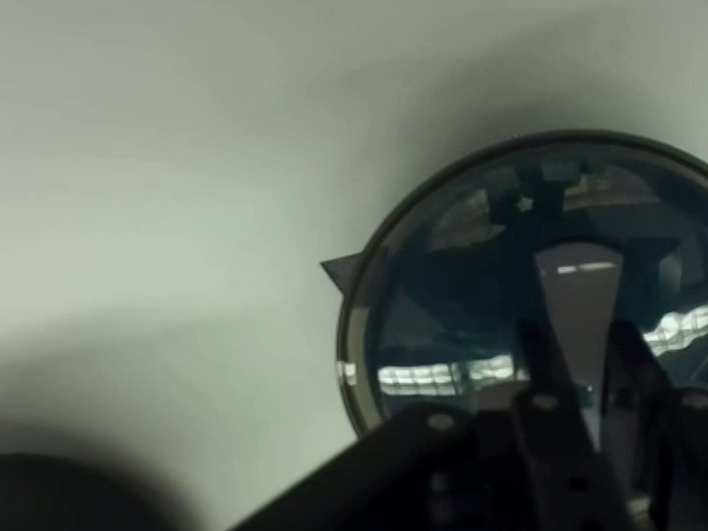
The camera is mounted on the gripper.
Tell me how far into the scene the lid at x=443, y=289 sits, measured from the camera.
A: 36 cm
B: 18 cm
C: 74 cm
B
Please compute the straight-line distance between the lid at x=443, y=289 and the point at x=412, y=106.
A: 5 cm
B: 12 cm
C: 8 cm
D: 4 cm
A
Please tell me the depth of the point at x=298, y=0 as seen from the camera.
A: 19 cm
B: 4 cm
C: 9 cm
A
For my depth test, please say which of the point at x=401, y=30 and the point at x=10, y=210 is the farther object.
A: the point at x=401, y=30
B: the point at x=10, y=210
B
